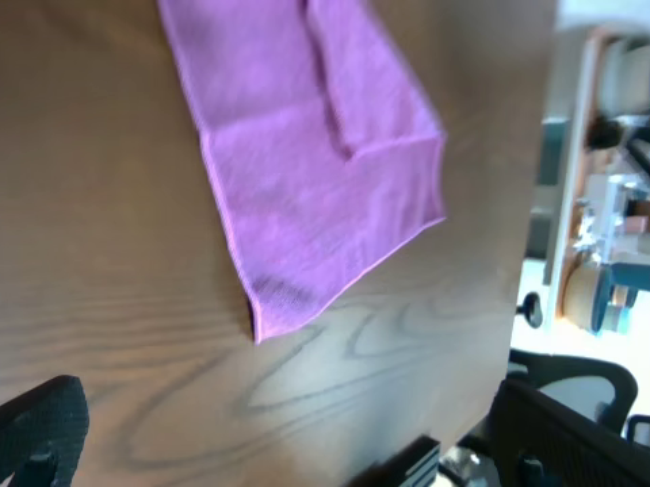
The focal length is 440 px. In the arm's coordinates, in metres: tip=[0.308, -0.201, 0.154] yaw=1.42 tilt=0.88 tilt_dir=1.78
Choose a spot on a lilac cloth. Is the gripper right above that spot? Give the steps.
Lilac cloth: pixel (321, 133)
Where the gripper would land: (14, 271)
Gap right in the image ~ 0.222 m
Gap up in the image ~ 0.075 m
Image right, in the arm's axes = (cos(yaw), sin(yaw)) = (cos(1.42), sin(1.42)) = (0.150, 0.989)
Image up, in the arm's axes = (-sin(yaw), cos(yaw)) = (-0.989, 0.150)
Move = gap right * image right + gap up * image up = 0.222 * (0.150, 0.989) + 0.075 * (-0.989, 0.150) = (-0.041, 0.231) m
New position = tip + move = (0.308, -0.201) + (-0.041, 0.231) = (0.267, 0.030) m
Distance to move = sqrt((-0.041)**2 + 0.231**2) = 0.235 m
Lined up (within 0.02 m)? 0.235 >= 0.02, so no
